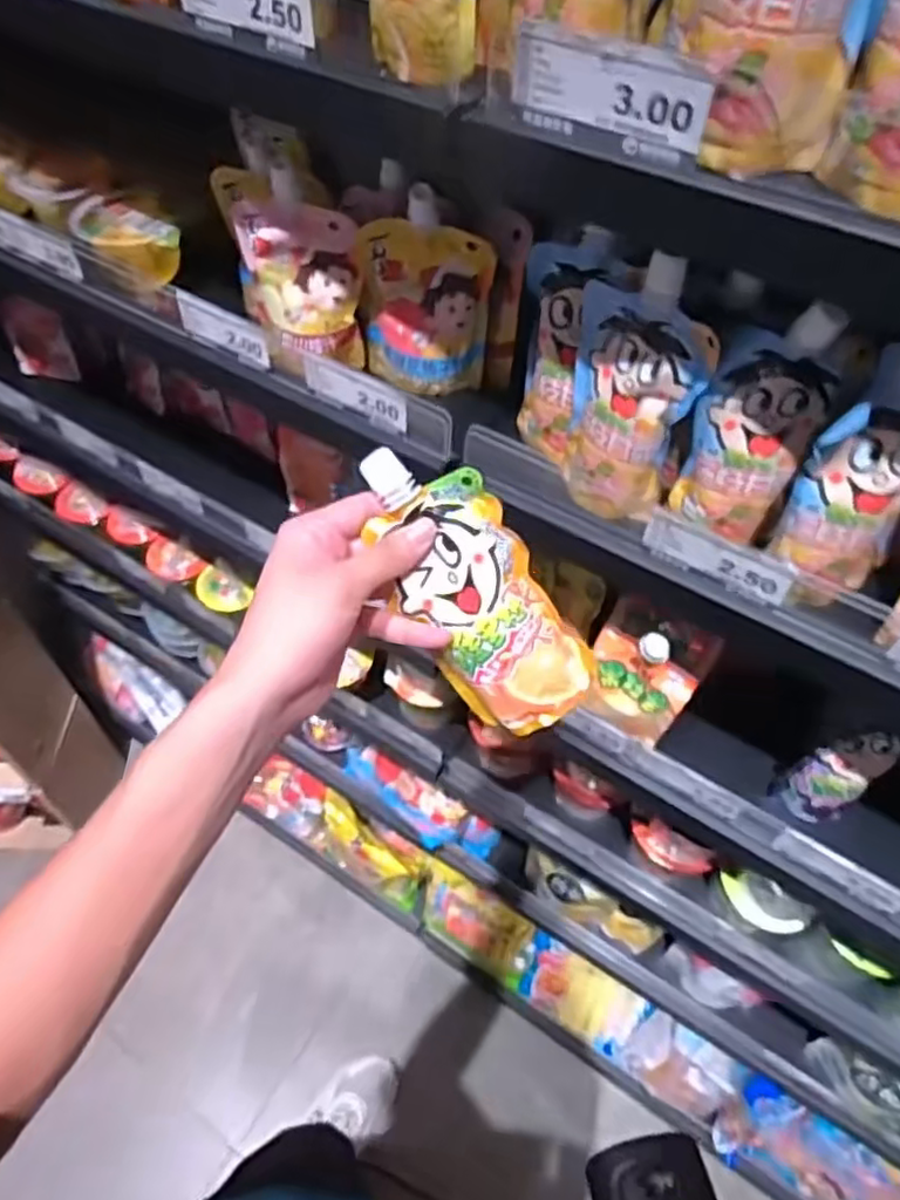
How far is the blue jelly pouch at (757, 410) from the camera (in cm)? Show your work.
Edge pixels: (828, 304), (698, 525)
True size: about 14.5 cm
Size in pixels = sqrt((828 - 698)^2 + (525 - 304)^2) = 256 px
Focal length: about 760 px
Distance from the camera = focal length * true size / size in pixels = 760 * 14.5 / 256 = 43.0 cm
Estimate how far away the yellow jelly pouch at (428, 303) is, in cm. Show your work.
Edge pixels: (427, 184), (427, 397)
True size: about 15.0 cm
Size in pixels = 397 - 184 = 213 px
Distance from the camera = focal length * true size / size in pixels = 760 * 15.0 / 213 = 53.5 cm
